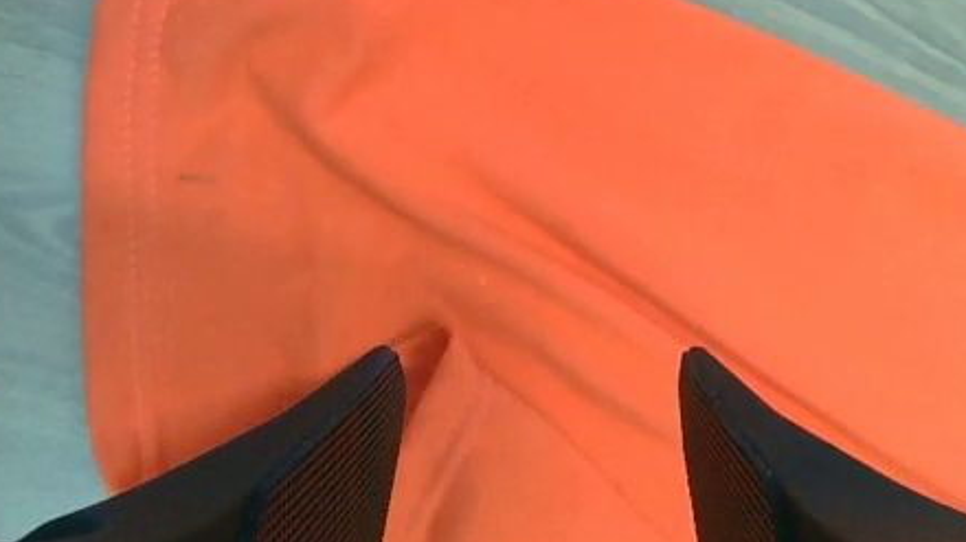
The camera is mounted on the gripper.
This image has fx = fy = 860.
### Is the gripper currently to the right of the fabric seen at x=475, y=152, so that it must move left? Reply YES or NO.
YES

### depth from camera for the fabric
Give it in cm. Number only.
27

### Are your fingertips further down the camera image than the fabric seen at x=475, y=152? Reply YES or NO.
YES

